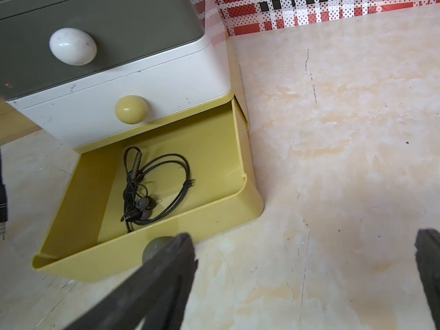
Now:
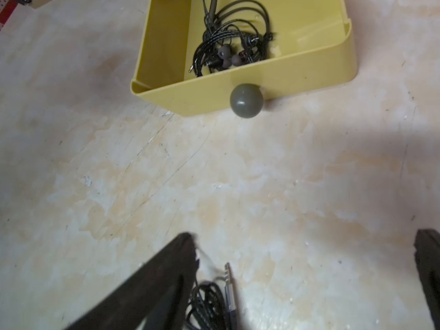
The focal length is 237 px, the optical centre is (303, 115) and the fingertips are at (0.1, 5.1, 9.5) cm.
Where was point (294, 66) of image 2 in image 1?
[206, 214]
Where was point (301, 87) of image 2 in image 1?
[215, 230]
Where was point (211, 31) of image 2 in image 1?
[132, 187]
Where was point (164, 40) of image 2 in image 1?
[82, 203]
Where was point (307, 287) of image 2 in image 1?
out of view
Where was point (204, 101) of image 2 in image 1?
[117, 261]
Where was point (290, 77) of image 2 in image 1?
[203, 223]
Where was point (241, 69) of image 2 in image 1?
[156, 225]
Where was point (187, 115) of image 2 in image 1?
[94, 280]
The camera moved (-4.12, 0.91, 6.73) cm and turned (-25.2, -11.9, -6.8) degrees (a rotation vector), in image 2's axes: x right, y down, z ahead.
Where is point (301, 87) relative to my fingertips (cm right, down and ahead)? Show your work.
Same point in image 1: (215, 230)
Lens distortion: small
With the camera's turn undone = (215, 230) rotated by (25.2, 11.9, 6.8) degrees = (268, 108)
Parallax in x = 268 − 301 = -33 px
Pixels from centre = 268 − 303 = -35 px
Depth = (focal length × move right − pixels from centre × move ahead) / parallax = (237 × (-4.12) − (-35) × 6.73) / (-33) = (-976.44 − (-235.55)) / (-33) = -740.89 / (-33) = 22.5 cm
Right of the camera ≈ -0.3 cm
Down from the camera ≈ -2.5 cm
Offset = (right, down, depth) − fingertips = (-0.3, -2.5, 22.5) − (0.1, 5.1, 9.5) = (-0.4, -7.6, 13.0) cm
Between the fingers? no
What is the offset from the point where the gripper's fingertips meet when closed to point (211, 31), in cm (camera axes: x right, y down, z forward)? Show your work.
Same point in image 1: (132, 187)
Lens distortion: small, but non-square pixels can throw off triangulation
Depth by eye ≈ 27.5 cm
Right of the camera ≈ -10.8 cm
Down from the camera ≈ -9.1 cm
Offset = (right, down, depth) − fingertips = (-10.8, -9.1, 27.5) − (0.1, 5.1, 9.5) = (-10.9, -14.2, 18.0) cm
Between the fingers? no
